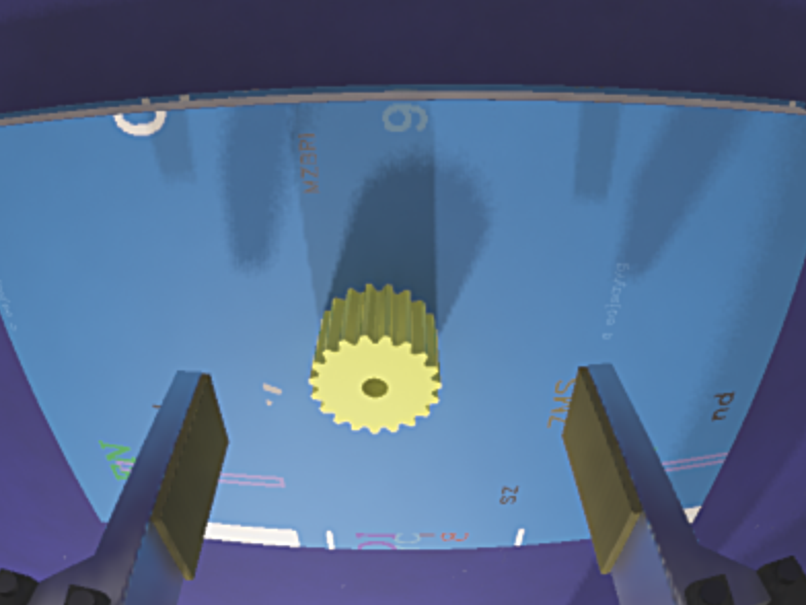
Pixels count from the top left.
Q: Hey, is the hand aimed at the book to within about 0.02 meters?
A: No
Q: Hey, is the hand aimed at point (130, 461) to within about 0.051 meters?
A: No
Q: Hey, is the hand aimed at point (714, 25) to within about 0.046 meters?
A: No
